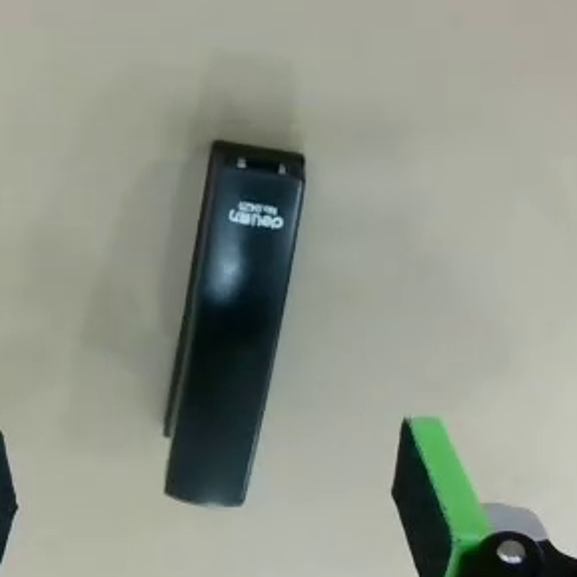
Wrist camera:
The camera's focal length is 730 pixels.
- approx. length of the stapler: 118 mm
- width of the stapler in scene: 30 mm
